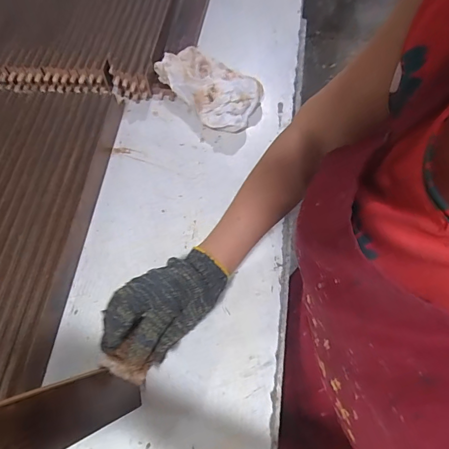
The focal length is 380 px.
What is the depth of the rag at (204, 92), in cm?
64.3
